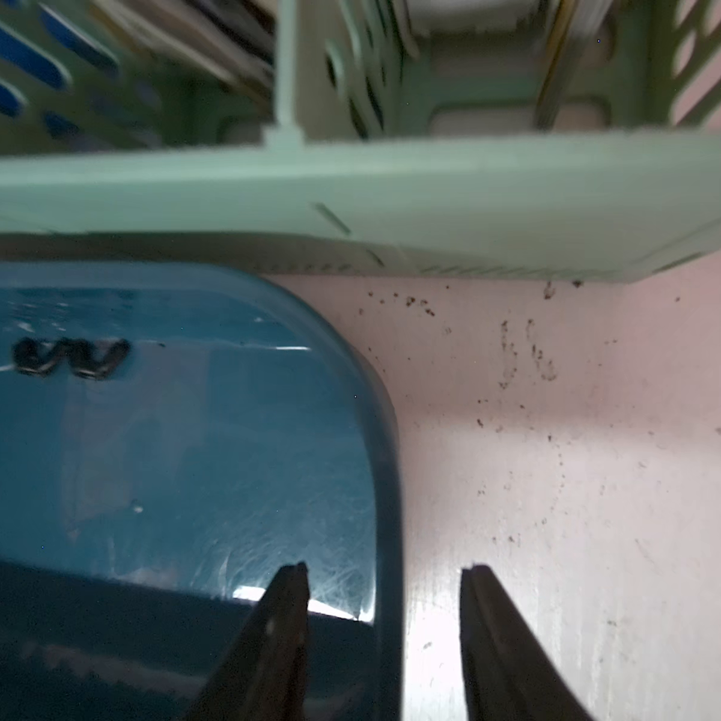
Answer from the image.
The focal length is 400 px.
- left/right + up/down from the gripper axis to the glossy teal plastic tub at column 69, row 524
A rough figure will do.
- 141mm to the left and 50mm down.
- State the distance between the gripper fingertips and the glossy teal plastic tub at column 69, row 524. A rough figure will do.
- 162mm.
